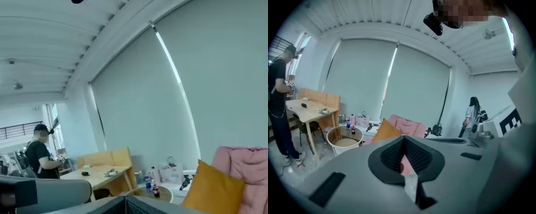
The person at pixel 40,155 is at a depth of 2.7 feet.
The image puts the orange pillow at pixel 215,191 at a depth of 1.6 feet.
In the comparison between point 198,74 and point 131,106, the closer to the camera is point 198,74.
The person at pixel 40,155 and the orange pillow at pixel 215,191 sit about 4.8 feet from each other.
